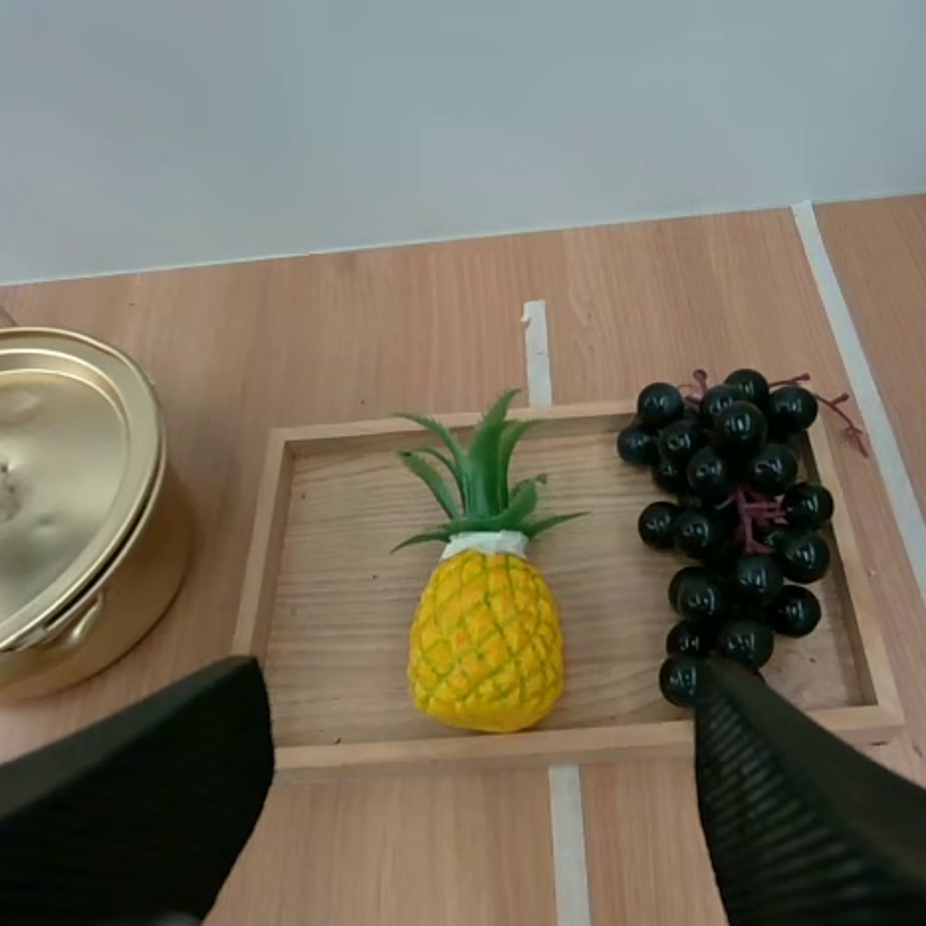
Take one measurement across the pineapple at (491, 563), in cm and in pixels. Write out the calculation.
Physical span ≈ 12.0 cm
Opposite edges: (488, 409), (495, 731)
Span in pixels = √((495 − 488)² + (731 − 409)²) = 322 px
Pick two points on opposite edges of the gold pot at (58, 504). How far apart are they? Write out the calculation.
Physical span ≈ 15.7 cm
Opposite edges: (60, 332), (60, 689)
Span in pixels = 689 − 332 = 357 px
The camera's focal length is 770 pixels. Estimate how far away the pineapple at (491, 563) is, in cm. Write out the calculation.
Distance = focal length × physical span / span in pixels = 770 × 12.0 / 322 = 28.7 cm
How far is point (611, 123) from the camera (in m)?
0.405
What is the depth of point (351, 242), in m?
0.461
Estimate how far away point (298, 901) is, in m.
0.284
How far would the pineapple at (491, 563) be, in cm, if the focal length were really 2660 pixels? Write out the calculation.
Distance = focal length × physical span / span in pixels = 2660 × 12.0 / 322 = 99.1 cm
